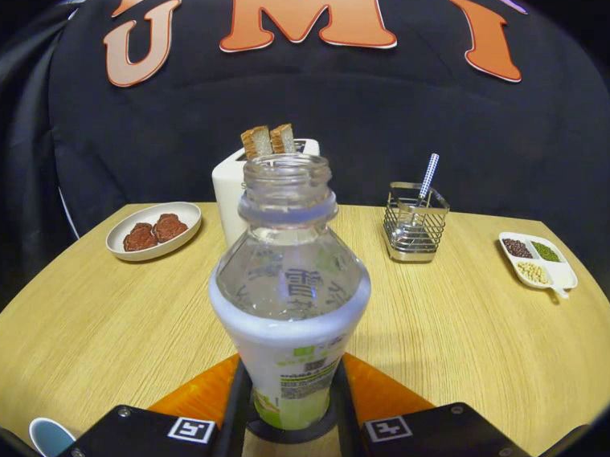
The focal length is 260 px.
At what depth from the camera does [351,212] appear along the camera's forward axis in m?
0.535

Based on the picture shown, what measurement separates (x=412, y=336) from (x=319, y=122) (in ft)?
1.466

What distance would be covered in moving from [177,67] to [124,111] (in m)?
0.225

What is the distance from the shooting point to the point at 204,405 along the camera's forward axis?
3.05 inches

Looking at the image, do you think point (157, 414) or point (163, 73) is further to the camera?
point (163, 73)

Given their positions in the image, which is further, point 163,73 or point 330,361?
point 163,73

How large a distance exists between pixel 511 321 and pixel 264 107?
0.592 m

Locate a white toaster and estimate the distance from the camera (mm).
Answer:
(231,187), 260 mm

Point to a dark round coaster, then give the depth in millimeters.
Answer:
[289,434], 130 millimeters

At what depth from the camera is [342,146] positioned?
499 mm

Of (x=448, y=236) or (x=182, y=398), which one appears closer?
(x=182, y=398)

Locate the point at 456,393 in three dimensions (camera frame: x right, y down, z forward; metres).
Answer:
(0.147, 0.172, 0.167)

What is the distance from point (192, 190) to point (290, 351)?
0.644m

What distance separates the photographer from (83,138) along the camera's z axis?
1.959 ft

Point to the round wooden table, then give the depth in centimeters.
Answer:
[92, 328], 23.1 centimeters

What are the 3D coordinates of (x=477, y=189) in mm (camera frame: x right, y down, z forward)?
(381, -108, 488)

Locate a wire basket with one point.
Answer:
[414, 227]

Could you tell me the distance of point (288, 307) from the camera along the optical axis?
0.074 metres

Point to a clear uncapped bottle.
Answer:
[289,287]

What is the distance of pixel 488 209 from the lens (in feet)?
1.660

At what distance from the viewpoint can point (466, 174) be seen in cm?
47.6

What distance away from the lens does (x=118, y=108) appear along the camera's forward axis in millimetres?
529

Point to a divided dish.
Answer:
(536,259)
